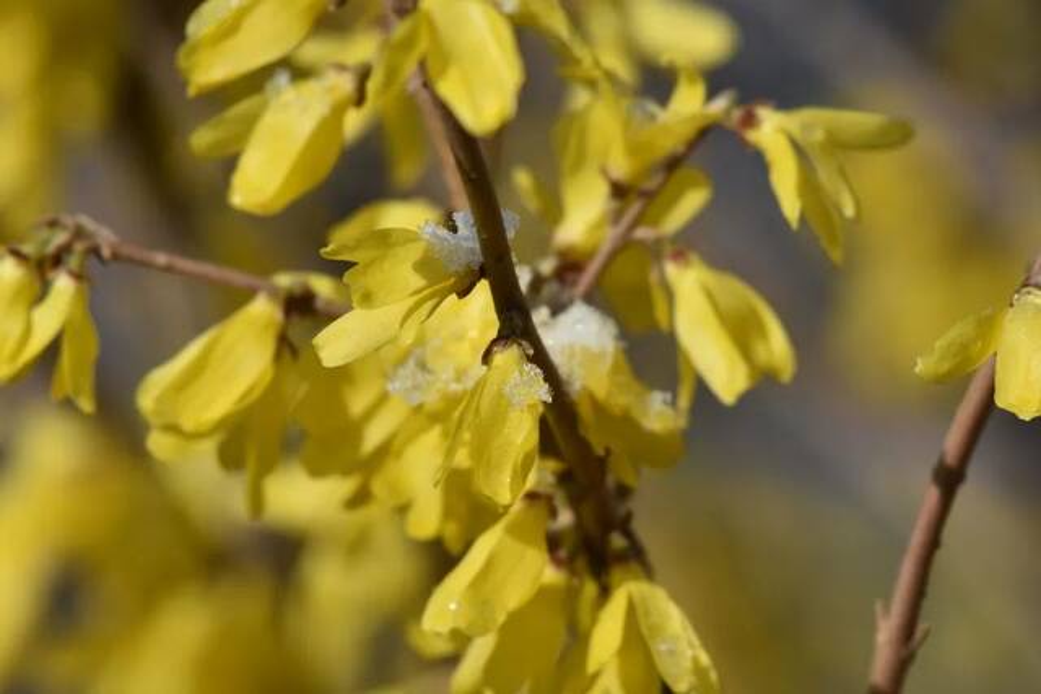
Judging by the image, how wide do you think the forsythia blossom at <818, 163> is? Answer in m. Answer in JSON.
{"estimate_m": 0.02}
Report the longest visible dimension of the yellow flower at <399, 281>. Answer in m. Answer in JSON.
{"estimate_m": 0.03}
